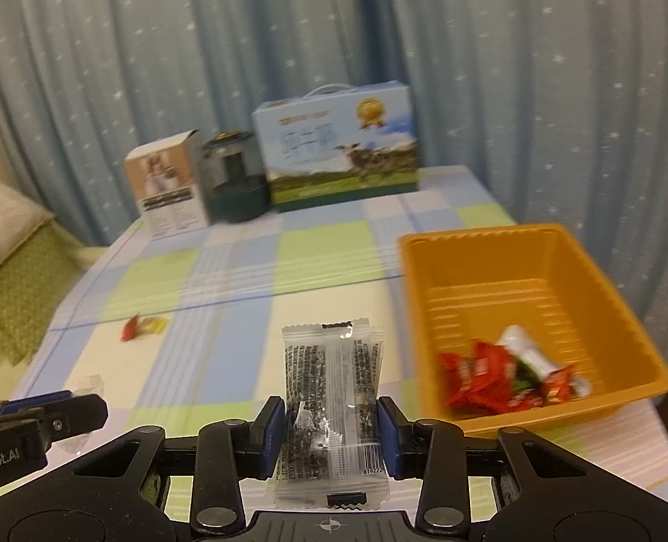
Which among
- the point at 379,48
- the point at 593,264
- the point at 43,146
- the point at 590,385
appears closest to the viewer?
the point at 590,385

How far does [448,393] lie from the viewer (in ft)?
1.011

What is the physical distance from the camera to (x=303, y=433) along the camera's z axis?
0.125m

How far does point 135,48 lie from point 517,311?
1.144 metres

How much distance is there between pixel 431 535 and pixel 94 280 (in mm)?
772

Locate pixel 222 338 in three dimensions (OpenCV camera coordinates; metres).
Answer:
(-0.136, 0.080, 0.456)

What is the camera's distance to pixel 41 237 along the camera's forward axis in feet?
3.608

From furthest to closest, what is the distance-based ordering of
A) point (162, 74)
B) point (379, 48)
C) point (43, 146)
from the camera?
1. point (43, 146)
2. point (162, 74)
3. point (379, 48)

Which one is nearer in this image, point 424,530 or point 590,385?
point 424,530

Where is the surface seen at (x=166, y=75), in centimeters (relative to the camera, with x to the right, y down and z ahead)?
(-45.9, -55.8, 91.6)

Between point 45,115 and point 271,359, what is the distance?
143.4 centimetres

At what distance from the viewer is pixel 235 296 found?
526 mm

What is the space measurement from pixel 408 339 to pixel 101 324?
45.9cm

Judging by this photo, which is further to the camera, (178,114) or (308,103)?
(178,114)

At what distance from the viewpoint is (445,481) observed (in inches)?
2.56

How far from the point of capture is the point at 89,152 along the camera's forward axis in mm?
1153

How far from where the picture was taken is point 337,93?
2.121ft

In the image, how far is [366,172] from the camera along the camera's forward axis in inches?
27.47

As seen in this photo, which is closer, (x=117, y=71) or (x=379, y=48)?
(x=379, y=48)

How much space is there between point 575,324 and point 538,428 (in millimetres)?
157

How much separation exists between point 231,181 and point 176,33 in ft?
1.775

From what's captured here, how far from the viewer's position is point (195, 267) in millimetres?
613

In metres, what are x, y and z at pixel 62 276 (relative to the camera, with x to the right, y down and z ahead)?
(-0.959, -0.008, 1.141)
